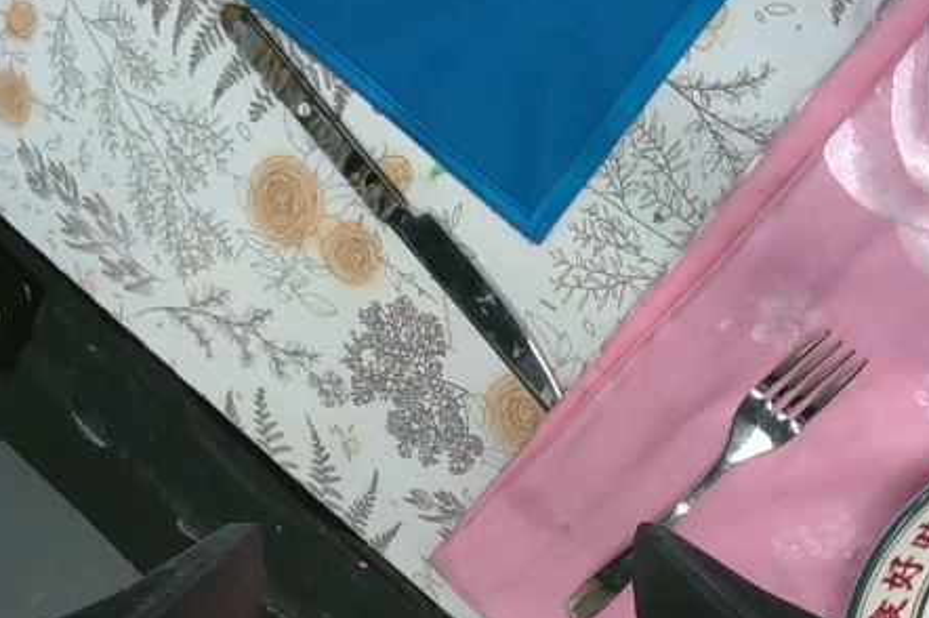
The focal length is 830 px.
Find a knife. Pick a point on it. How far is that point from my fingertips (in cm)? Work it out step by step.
Where the fingertips would meet: at (445, 540), depth ≈ 14.9 cm
Knife: at (425, 236), depth ≈ 34.4 cm
Ahead = object depth − fingertip depth = 34.4 − 14.9 = 19.5 cm
Right of the fingertips ≈ -1.0 cm
Down from the fingertips ≈ -10.1 cm
Distance = √(ahead² + right² + down²) = √(19.5² + (-1.0)² + (-10.1)²) = 22.0 cm
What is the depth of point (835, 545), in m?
0.309
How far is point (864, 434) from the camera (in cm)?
29.4
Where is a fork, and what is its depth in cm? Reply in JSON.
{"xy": [772, 415], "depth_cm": 30.6}
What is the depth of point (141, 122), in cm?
39.4
